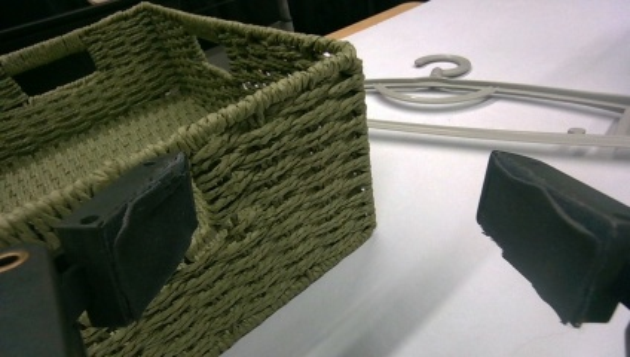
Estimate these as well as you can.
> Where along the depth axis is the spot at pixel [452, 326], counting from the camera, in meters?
Around 0.159 meters.
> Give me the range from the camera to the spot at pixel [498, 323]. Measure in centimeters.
15.7 centimeters, roughly.
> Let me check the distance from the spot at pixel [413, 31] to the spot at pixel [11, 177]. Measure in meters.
Somewhere around 0.567 meters.
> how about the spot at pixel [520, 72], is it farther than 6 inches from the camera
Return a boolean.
true
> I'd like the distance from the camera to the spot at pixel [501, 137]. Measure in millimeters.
Around 266 millimeters.
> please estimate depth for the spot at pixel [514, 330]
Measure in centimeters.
The spot at pixel [514, 330] sits about 15.3 centimeters away.
